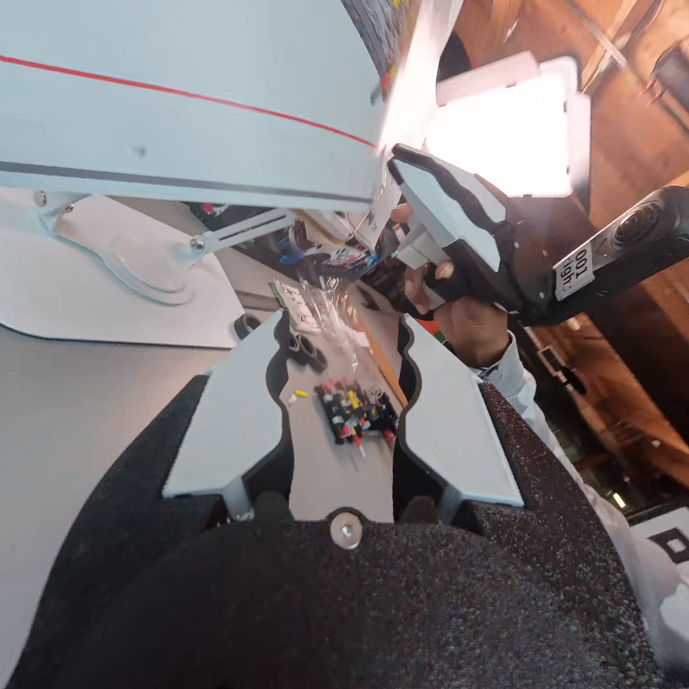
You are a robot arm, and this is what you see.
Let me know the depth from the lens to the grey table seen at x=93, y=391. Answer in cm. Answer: 17 cm
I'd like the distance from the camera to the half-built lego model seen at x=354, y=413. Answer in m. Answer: 0.39 m
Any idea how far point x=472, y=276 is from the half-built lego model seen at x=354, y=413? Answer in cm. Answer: 25 cm
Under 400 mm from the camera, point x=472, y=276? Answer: Yes
